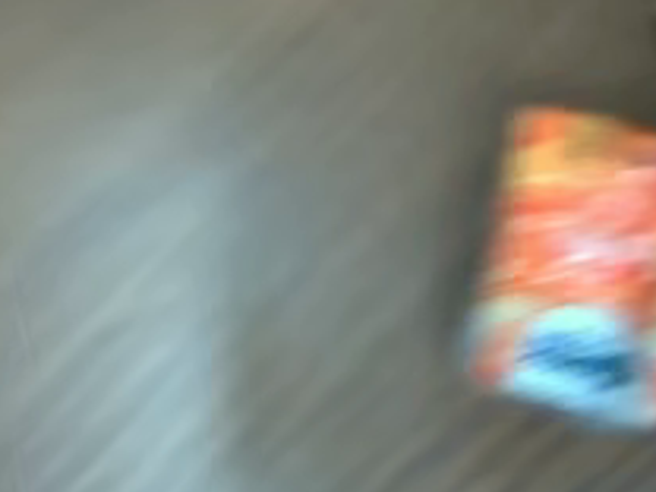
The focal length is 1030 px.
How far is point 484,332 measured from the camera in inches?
11.70

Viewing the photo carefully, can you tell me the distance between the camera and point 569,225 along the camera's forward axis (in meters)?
0.28

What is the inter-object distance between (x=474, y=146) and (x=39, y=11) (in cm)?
13.8

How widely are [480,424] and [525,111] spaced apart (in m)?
0.09

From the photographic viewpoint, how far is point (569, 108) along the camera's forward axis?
11.91 inches

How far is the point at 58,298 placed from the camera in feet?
0.99

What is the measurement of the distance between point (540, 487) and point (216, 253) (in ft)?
0.36

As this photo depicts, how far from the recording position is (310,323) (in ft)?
0.99

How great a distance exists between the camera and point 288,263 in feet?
0.99

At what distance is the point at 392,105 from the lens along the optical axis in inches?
11.95

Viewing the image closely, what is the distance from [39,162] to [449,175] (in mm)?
122

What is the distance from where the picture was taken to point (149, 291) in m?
0.30

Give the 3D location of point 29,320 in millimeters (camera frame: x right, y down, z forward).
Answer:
(-89, 22, 302)

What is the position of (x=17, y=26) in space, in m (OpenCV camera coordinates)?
(-0.097, -0.068, 0.305)

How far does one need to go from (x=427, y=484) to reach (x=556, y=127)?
0.10 metres

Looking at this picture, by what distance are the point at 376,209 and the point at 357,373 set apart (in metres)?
0.05

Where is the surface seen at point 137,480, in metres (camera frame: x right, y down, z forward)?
(-0.056, 0.067, 0.300)

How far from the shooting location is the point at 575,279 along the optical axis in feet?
0.93
